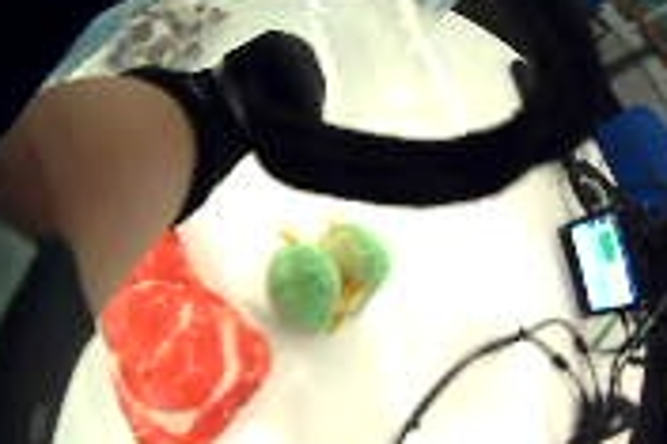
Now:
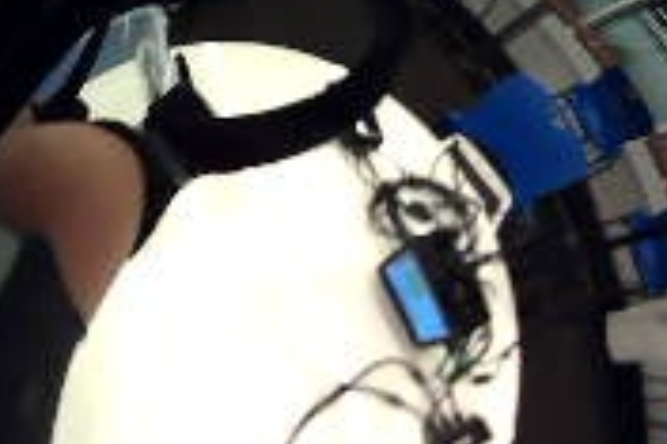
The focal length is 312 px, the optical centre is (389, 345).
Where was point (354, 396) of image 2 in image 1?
[526, 347]
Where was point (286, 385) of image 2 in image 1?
[478, 313]
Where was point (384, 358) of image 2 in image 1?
[556, 318]
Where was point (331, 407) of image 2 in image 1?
[513, 351]
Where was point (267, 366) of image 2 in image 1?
[464, 287]
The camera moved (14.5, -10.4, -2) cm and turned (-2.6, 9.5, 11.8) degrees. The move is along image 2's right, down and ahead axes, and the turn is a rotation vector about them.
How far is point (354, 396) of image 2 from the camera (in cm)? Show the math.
In image 1: (526, 347)
Lens distortion: too large to triangulate
Estimated depth ≈ 37.4 cm
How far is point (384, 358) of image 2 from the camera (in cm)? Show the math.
In image 1: (556, 318)
Lens distortion: too large to triangulate
Estimated depth ≈ 39.1 cm
